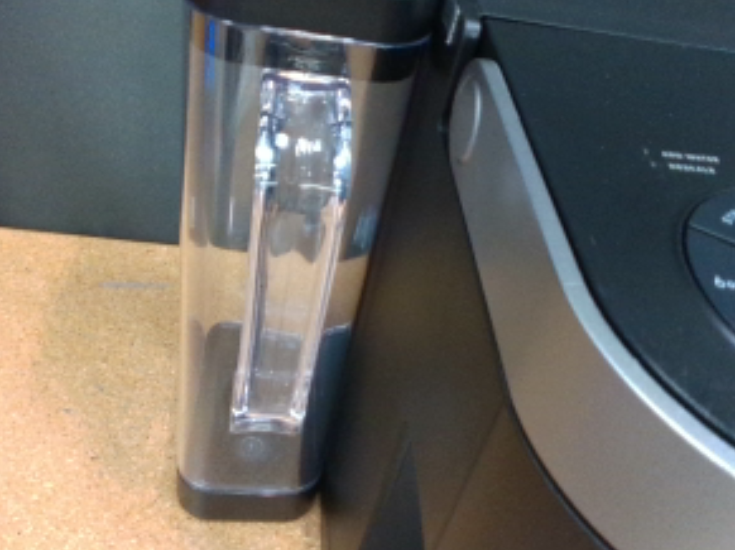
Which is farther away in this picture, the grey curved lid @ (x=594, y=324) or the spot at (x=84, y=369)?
The spot at (x=84, y=369) is deeper.
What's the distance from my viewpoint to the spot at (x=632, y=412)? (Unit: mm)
Maybe 127 mm.
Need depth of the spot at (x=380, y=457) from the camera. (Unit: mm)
Close to 288 mm.
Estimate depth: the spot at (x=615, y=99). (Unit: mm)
197 mm, roughly.
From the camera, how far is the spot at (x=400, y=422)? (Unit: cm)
Its depth is about 25.9 cm.
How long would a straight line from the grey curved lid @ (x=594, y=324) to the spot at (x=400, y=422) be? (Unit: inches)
Best guess: 5.2 in.
